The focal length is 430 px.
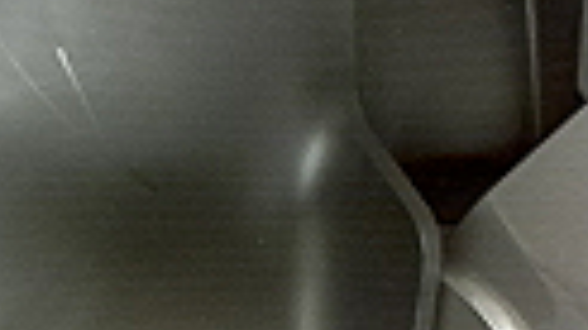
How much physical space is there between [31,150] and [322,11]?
0.407ft

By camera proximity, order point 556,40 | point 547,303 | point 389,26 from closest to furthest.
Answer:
point 547,303 < point 389,26 < point 556,40

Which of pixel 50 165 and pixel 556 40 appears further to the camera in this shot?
pixel 556 40

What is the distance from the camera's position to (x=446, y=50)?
273 millimetres

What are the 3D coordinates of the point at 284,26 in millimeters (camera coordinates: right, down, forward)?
(-4, -56, 177)

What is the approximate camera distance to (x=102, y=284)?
0.481ft

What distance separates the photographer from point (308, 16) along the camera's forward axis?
0.182 m

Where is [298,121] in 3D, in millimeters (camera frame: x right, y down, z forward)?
(2, -18, 185)

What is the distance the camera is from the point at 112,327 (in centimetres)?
14.9

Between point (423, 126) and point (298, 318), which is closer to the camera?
point (298, 318)

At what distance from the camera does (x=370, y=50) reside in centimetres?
24.0

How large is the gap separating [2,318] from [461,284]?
169 mm

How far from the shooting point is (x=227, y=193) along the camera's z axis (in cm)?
17.0

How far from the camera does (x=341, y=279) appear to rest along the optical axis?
0.187 m

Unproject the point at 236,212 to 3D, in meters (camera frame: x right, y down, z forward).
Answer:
(-0.023, 0.019, 0.173)

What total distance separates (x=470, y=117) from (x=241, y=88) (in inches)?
7.24

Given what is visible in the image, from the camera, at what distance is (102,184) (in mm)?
144

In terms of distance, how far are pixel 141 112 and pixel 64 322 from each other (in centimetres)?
7.6

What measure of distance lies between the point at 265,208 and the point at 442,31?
0.170 metres

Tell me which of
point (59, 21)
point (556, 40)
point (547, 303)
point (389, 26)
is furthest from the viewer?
point (556, 40)

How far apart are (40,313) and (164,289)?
0.041m

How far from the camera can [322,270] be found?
0.188 meters

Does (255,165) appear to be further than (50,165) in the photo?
Yes
